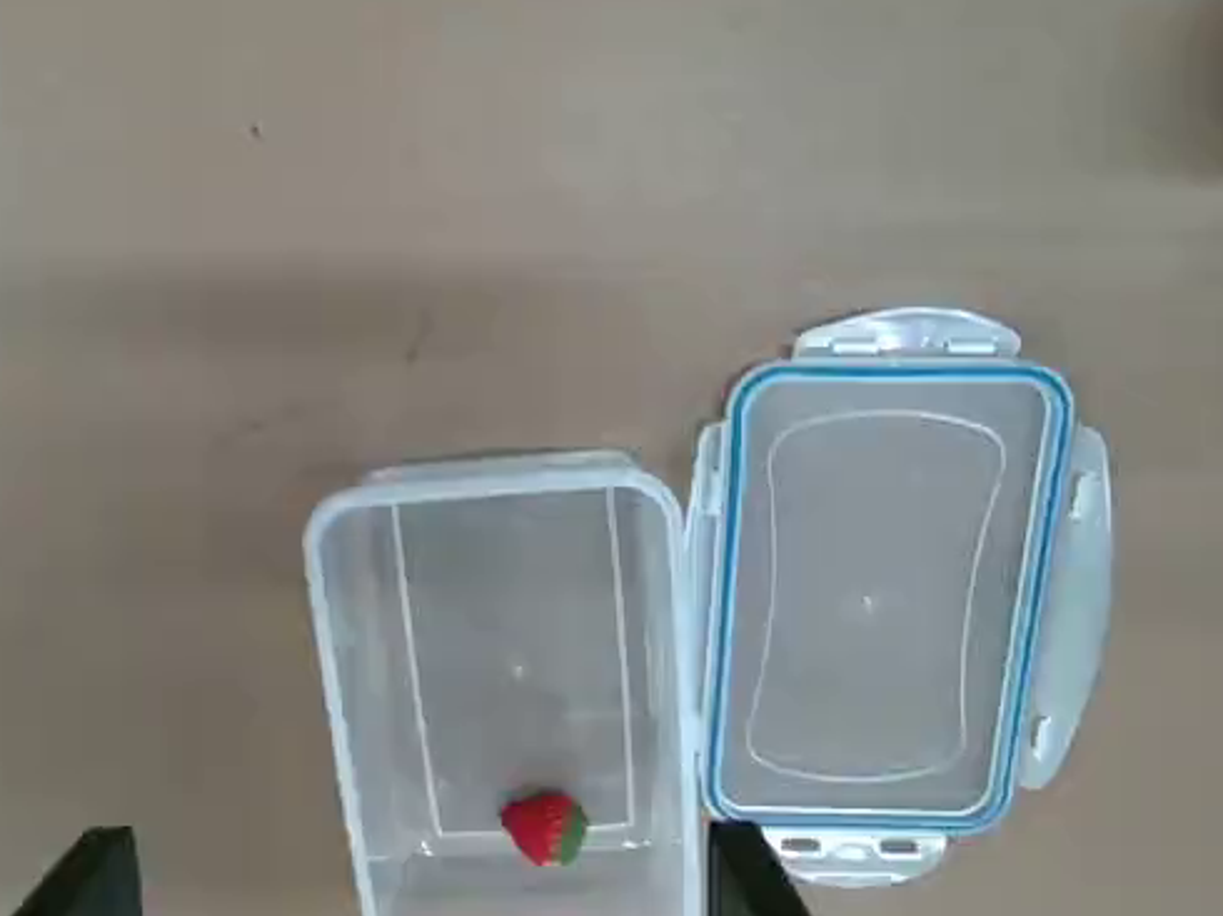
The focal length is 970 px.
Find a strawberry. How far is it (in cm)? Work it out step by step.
Pixel: (545, 822)
Edges: (520, 799), (575, 853)
Apparent span = √((575 - 520)² + (853 - 799)²) = 77 px
True span ≈ 3.3 cm
Distance from the camera = focal length · true span / apparent span = 970 · 3.3 / 77 = 41.6 cm
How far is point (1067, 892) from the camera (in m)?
0.42
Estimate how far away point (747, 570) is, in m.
0.39
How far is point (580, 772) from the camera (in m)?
0.42
